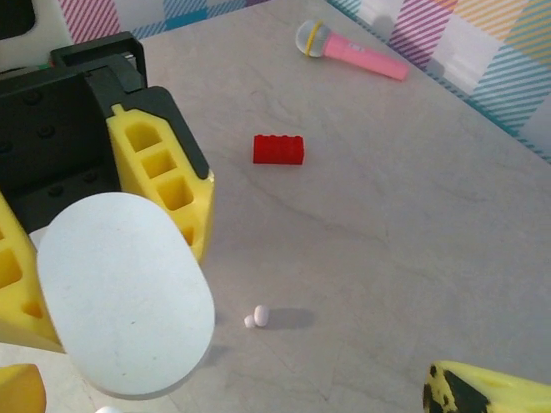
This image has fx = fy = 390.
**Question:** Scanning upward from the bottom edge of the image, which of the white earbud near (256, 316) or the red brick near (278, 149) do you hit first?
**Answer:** the white earbud

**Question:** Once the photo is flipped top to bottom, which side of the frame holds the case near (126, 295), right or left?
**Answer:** left

